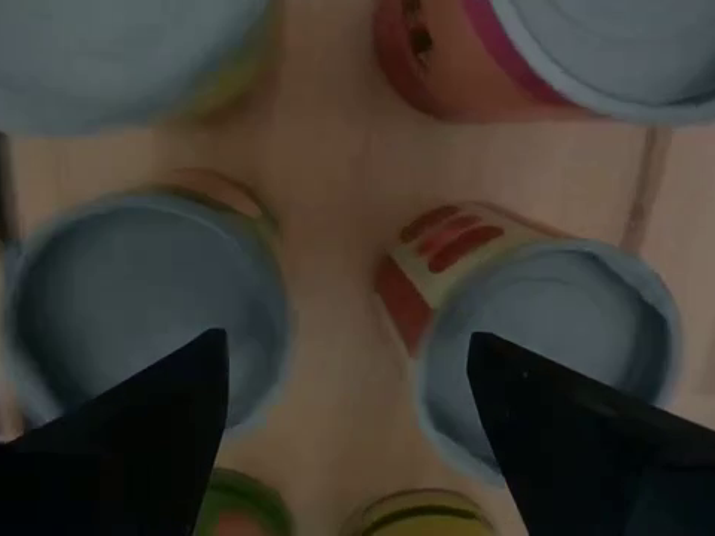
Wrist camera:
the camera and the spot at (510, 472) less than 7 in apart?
yes
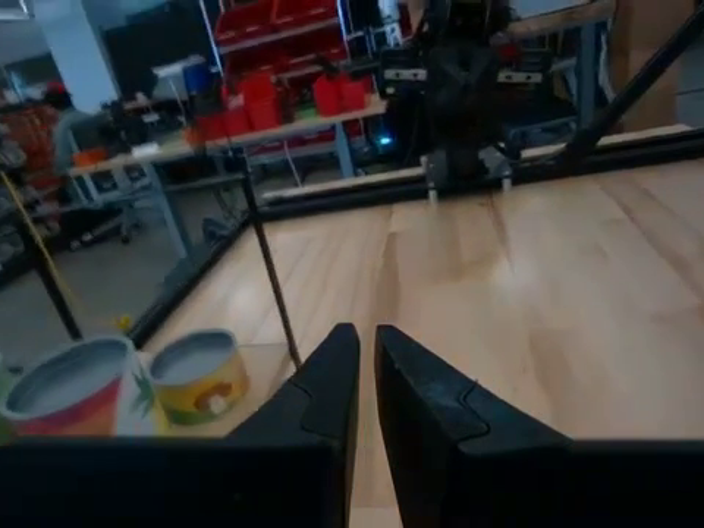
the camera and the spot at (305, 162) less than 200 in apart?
yes
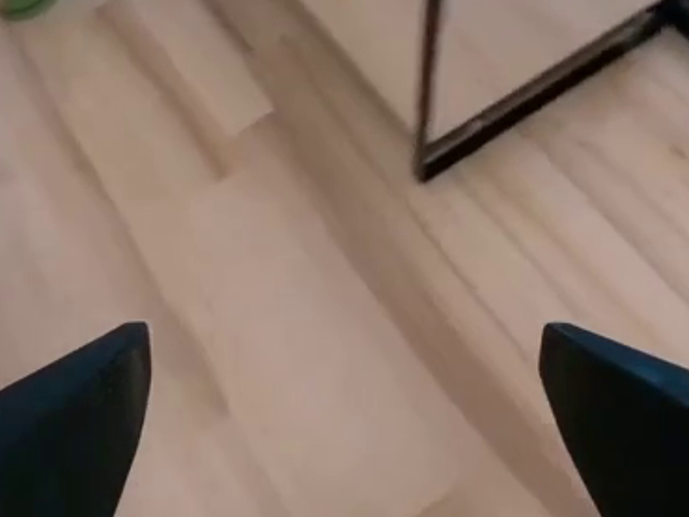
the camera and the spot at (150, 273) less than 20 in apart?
yes
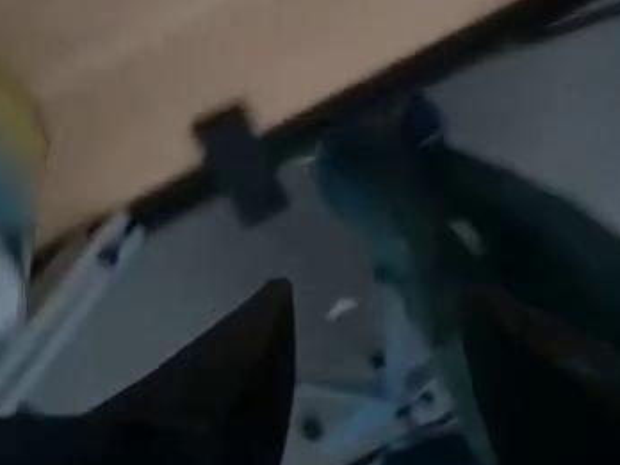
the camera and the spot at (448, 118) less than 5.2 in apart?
no
